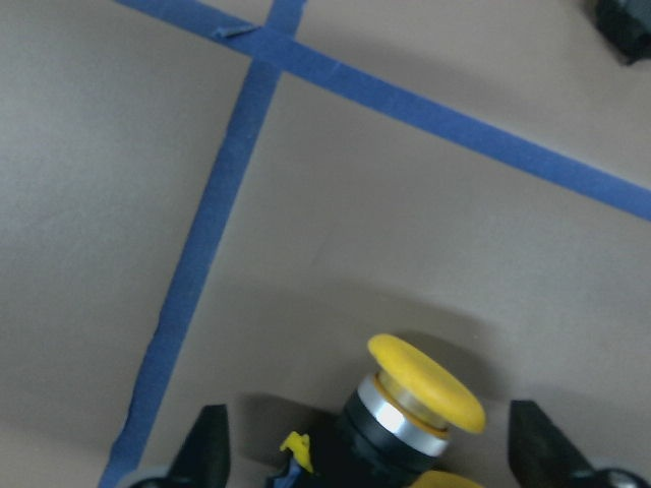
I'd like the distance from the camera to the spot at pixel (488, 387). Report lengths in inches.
6.2 inches
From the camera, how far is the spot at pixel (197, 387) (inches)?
6.0 inches
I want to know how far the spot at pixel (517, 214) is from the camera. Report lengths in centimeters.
15.6 centimeters
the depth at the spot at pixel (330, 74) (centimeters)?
15.1 centimeters
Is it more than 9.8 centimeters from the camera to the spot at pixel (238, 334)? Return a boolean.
true
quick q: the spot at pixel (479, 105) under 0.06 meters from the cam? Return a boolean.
false
